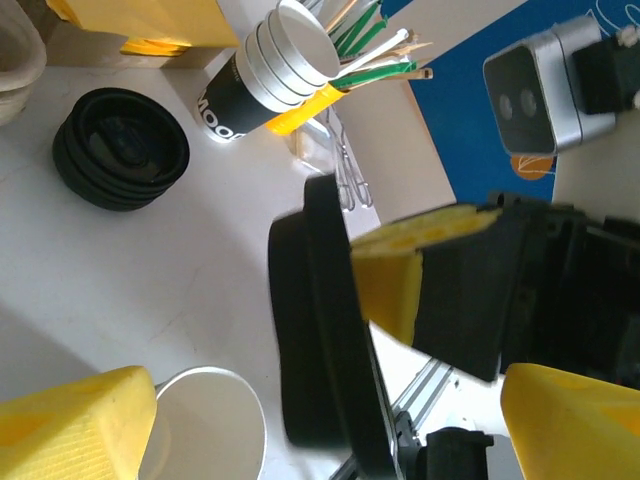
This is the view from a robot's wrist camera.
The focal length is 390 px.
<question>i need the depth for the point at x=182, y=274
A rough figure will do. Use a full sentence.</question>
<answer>The distance from the camera to the point at x=182, y=274 is 0.37 metres.</answer>
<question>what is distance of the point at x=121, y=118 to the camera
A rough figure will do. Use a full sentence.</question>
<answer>The estimated depth of the point at x=121, y=118 from the camera is 0.32 metres.</answer>
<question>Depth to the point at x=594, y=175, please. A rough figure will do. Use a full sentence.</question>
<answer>From where the picture was taken, the point at x=594, y=175 is about 0.14 metres away.</answer>
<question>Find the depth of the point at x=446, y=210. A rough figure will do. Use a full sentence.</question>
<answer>From where the picture was taken, the point at x=446, y=210 is about 0.17 metres away.</answer>
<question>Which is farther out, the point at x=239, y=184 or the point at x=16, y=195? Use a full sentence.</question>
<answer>Of the point at x=239, y=184 and the point at x=16, y=195, the one farther from the camera is the point at x=239, y=184.</answer>
